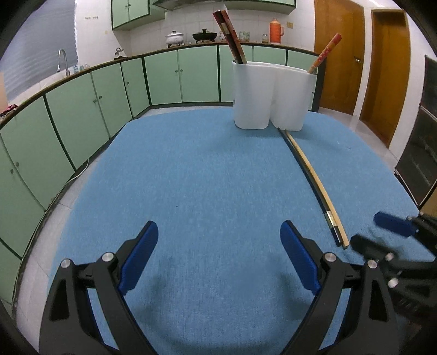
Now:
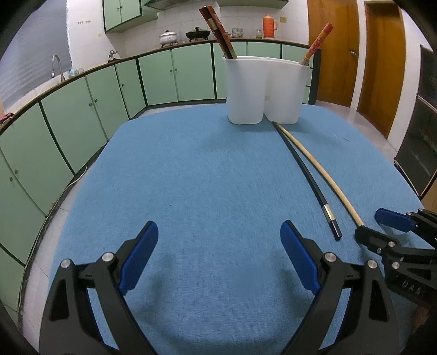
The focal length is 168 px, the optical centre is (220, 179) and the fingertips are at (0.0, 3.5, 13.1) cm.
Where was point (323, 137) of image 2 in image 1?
[326, 143]
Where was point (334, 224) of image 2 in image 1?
[336, 230]
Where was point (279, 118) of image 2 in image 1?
[284, 124]
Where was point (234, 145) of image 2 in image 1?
[239, 149]
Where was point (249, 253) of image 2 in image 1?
[253, 254]
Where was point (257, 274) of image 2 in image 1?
[260, 275]
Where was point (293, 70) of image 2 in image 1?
[300, 78]
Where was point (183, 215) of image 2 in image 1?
[189, 216]
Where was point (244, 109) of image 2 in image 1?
[251, 114]
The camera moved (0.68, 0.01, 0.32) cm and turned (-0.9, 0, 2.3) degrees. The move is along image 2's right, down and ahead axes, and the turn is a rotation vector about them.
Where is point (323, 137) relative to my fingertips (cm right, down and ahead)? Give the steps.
Match in image 1: (326, 143)
Lens distortion: too large to triangulate
Estimated depth ≈ 25.3 cm
Right of the camera ≈ 18.6 cm
Down from the camera ≈ -7.6 cm
Offset = (right, down, depth) - fingertips = (18.6, -7.6, 25.3) - (0.0, 3.5, 13.1) = (18.6, -11.1, 12.2) cm
Between the fingers? no
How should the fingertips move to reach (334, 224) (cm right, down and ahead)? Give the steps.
Match in image 1: (336, 230)
Lens distortion: too large to triangulate
Estimated depth ≈ 13.0 cm
Right of the camera ≈ 11.0 cm
Down from the camera ≈ 4.3 cm
Offset = (right, down, depth) - fingertips = (11.0, 4.3, 13.0) - (0.0, 3.5, 13.1) = (11.0, 0.8, -0.1) cm
Between the fingers? no
